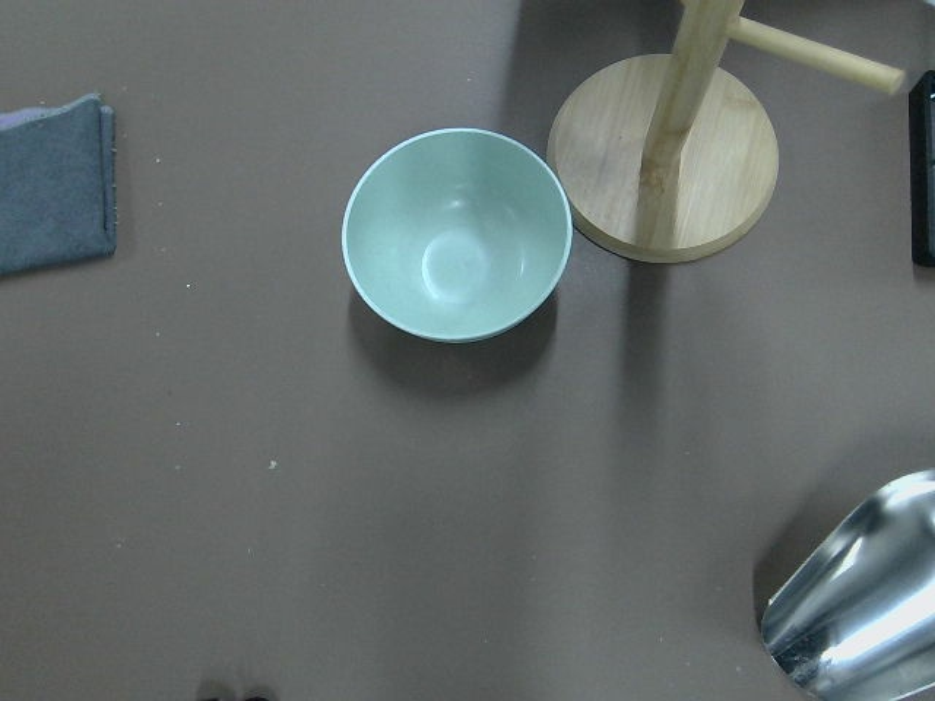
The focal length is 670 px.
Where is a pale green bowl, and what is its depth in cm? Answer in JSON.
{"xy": [456, 241], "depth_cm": 43.7}
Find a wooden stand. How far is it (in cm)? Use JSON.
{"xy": [663, 152], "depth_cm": 42.2}
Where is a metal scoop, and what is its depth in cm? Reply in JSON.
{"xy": [849, 627], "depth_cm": 35.7}
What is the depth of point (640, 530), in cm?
39.4
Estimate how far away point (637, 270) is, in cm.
43.6
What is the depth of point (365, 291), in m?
0.384
